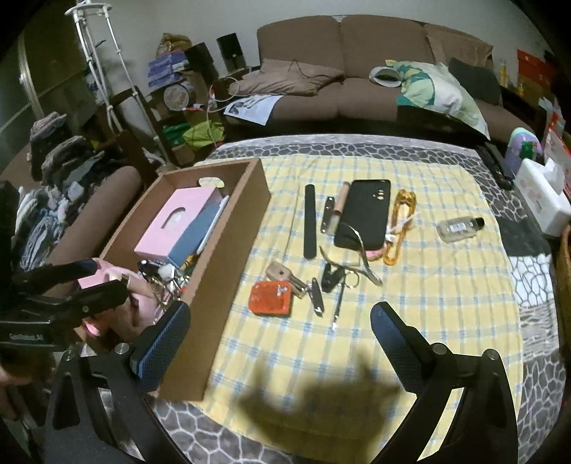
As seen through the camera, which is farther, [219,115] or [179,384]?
[219,115]

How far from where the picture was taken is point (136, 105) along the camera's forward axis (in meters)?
1.15

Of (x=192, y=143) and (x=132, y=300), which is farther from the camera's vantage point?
(x=192, y=143)

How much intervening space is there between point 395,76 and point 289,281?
3.916 feet

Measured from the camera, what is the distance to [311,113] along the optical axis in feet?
2.97

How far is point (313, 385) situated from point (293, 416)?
4.3 centimetres

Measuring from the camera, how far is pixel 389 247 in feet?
0.91

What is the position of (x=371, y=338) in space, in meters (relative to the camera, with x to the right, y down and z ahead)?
(0.105, 0.117, 0.218)

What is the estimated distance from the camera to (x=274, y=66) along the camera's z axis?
1.08 metres

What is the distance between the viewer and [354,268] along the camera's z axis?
28.3 cm

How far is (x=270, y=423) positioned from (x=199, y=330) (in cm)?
13.1

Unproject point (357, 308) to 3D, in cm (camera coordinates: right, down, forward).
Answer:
(9.4, 8.7, 24.8)

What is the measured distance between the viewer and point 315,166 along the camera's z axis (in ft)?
1.50

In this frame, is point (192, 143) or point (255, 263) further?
point (192, 143)

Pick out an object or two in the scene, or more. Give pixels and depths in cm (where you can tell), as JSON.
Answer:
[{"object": "flat orange square packet", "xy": [271, 298], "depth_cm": 26.2}, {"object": "small clear glass bottle", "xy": [460, 227]}, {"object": "long black nail file", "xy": [310, 221], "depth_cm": 35.4}, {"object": "yellow checked tablecloth", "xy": [446, 303], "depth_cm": 21.5}]

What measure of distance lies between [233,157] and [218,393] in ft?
1.82

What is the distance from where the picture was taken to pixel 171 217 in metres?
0.39

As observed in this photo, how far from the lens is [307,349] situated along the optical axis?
228mm
